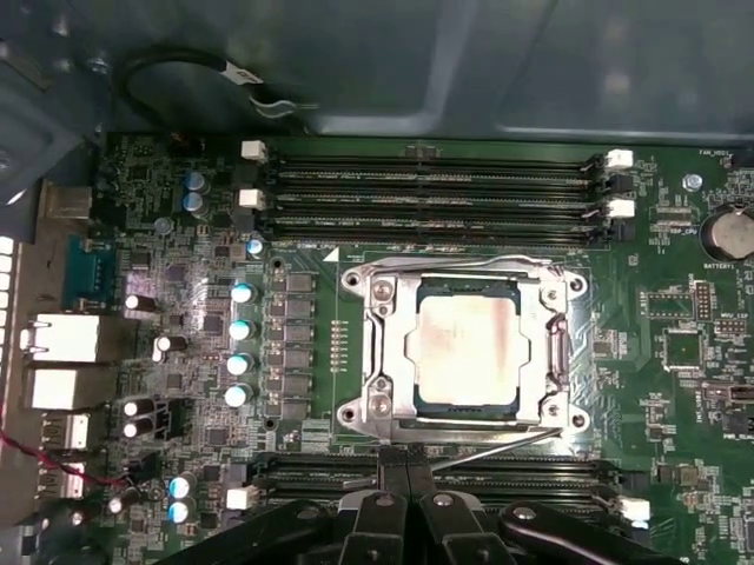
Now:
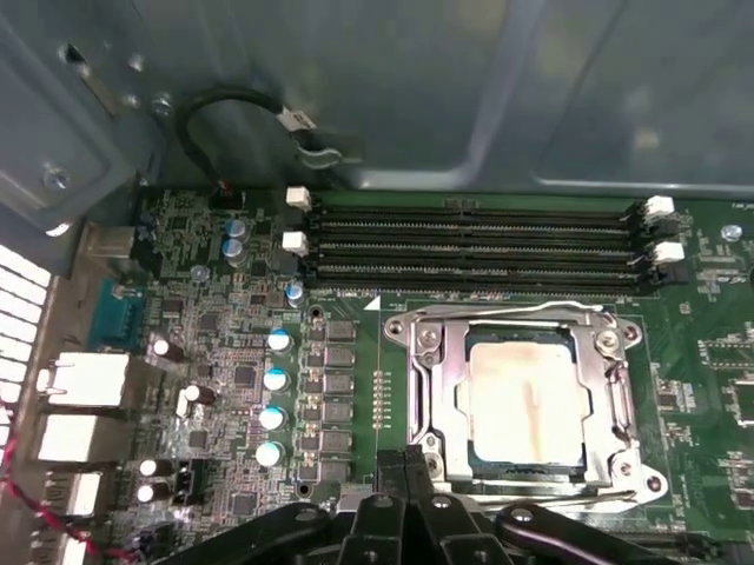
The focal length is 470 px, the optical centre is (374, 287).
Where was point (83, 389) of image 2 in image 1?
[61, 347]
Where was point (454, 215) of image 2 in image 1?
[412, 166]
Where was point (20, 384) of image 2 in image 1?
[2, 346]
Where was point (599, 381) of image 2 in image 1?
[539, 332]
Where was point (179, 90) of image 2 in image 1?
[113, 50]
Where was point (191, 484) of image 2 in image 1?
[169, 422]
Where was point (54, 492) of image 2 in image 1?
[51, 430]
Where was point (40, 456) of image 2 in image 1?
[32, 404]
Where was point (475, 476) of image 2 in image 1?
[419, 414]
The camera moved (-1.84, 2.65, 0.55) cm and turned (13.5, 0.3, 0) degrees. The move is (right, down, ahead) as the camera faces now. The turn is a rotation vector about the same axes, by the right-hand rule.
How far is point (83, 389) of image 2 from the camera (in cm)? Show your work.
Match in image 1: (61, 347)
Lens distortion: small
Without the rotation = (61, 347) rotated by (-13.5, -0.3, 0) degrees = (38, 466)
Shift in y = 466 - 389 = 77 px
Pixels from centre = 466 - 287 = 179 px
Depth = (focal length × move down - pixels from centre × move ahead) / shift = (470 × 2.65 - 179 × 0.55) / 77 = (1245.5 - 98.45) / 77 = 1147.05 / 77 = 14.9 cm
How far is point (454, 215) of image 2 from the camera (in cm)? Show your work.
Match in image 1: (412, 166)
Lens distortion: small
Without the rotation = (412, 166) rotated by (-13.5, -0.3, 0) degrees = (408, 279)
Shift in y = 279 - 215 = 64 px
Pixels from centre = 279 - 287 = -8 px
Depth = (focal length × move down - pixels from centre × move ahead) / shift = (470 × 2.65 - (-8) × 0.55) / 64 = (1245.5 - (-4.4)) / 64 = 1249.9 / 64 = 19.5 cm
